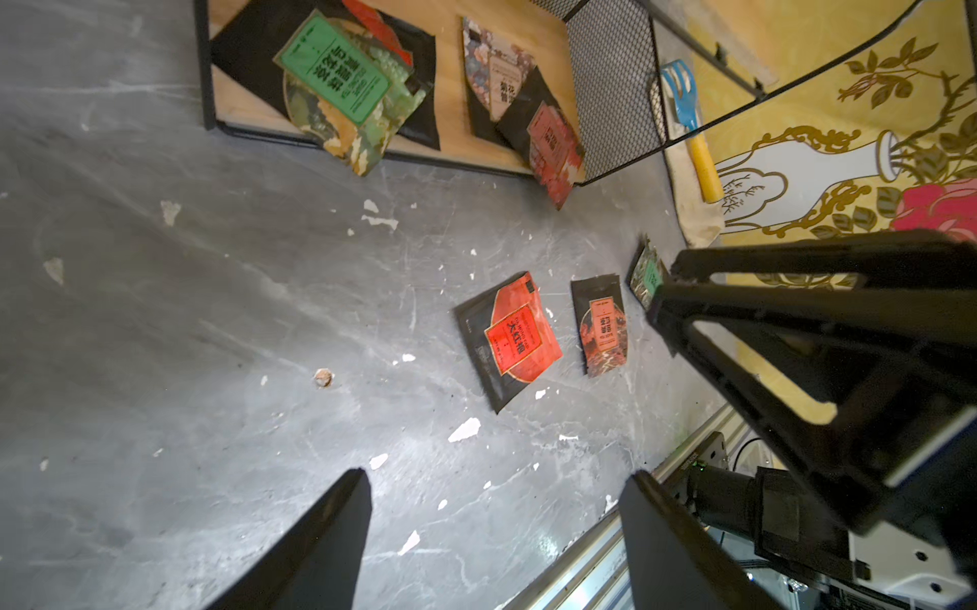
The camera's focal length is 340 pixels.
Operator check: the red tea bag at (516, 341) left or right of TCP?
That's right.
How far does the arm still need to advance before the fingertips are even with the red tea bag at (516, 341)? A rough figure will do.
About 17 cm.
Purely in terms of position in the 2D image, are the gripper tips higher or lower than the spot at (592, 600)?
In the 2D image, the gripper tips appear higher than the spot at (592, 600).
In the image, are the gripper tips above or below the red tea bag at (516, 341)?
The gripper tips appear below the red tea bag at (516, 341) in the image.
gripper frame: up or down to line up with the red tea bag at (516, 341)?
You'd move down.
